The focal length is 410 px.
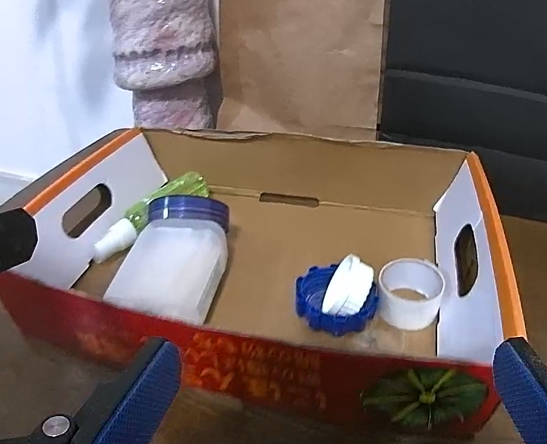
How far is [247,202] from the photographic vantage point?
0.389 metres

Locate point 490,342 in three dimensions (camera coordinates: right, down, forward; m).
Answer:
(0.100, 0.058, 0.165)

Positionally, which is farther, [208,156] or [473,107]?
[208,156]

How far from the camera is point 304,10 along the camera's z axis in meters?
0.382

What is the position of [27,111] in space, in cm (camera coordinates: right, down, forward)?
(-53.8, -23.2, 73.6)

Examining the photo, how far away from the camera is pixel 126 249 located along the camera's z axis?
33.1 cm

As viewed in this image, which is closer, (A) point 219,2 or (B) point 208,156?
(B) point 208,156

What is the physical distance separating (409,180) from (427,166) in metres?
0.021

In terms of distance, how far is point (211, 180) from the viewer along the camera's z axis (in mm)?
405

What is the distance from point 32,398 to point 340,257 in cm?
24.9

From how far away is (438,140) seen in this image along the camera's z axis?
0.347 meters

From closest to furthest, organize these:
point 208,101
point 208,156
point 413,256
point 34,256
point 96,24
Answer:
point 34,256 < point 413,256 < point 208,156 < point 208,101 < point 96,24

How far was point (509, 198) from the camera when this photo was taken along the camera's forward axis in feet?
1.124

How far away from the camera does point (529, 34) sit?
0.877ft

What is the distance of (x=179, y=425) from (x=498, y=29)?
1.230 ft

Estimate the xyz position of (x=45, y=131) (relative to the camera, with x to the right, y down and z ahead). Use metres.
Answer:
(-0.483, -0.185, 0.741)

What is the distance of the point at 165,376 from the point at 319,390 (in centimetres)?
9.7

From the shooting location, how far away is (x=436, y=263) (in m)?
0.290

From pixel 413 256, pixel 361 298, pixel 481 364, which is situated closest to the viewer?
pixel 481 364

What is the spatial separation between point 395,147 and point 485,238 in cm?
13.0

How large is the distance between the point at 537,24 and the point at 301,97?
250 mm

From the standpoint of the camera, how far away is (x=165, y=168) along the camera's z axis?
0.414 meters
